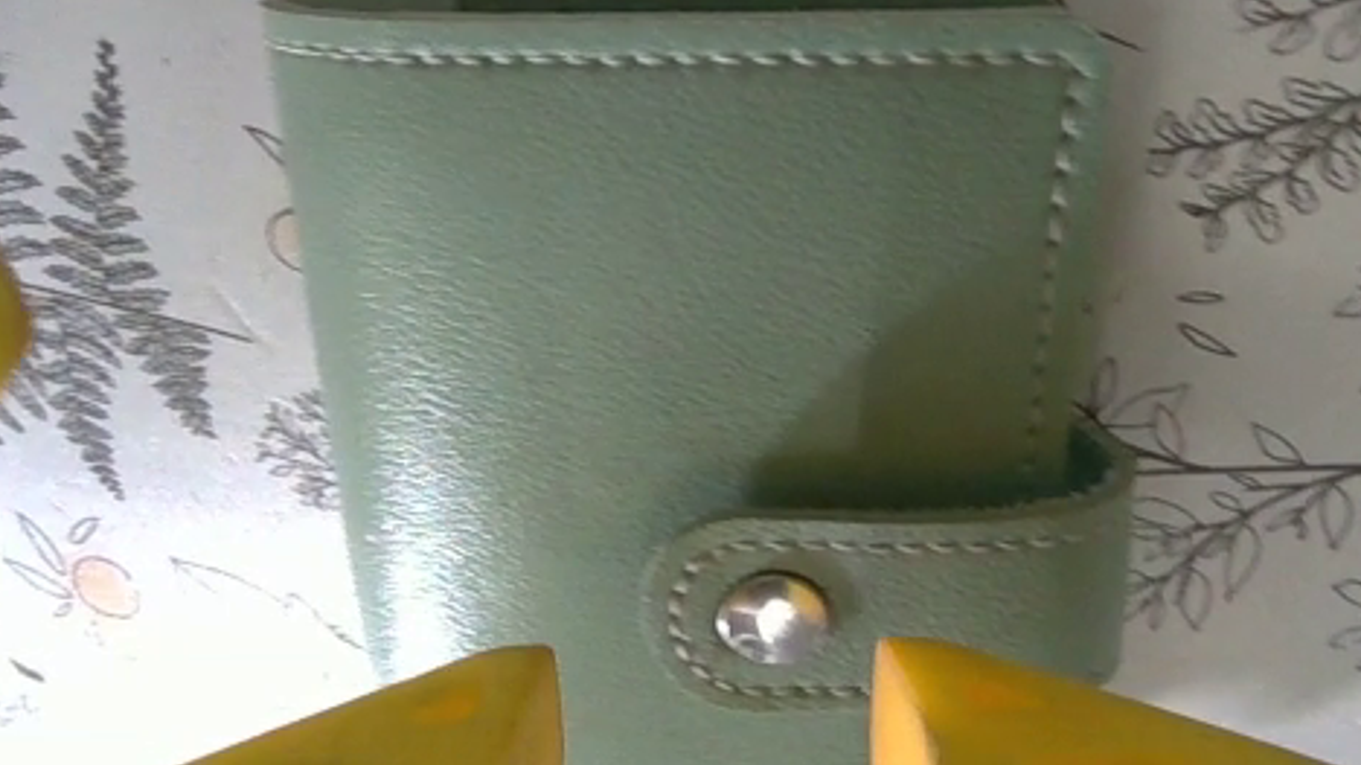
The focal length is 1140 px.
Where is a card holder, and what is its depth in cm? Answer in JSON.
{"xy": [667, 295], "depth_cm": 9.8}
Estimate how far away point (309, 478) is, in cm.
14.2
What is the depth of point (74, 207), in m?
0.135
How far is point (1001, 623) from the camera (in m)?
0.103
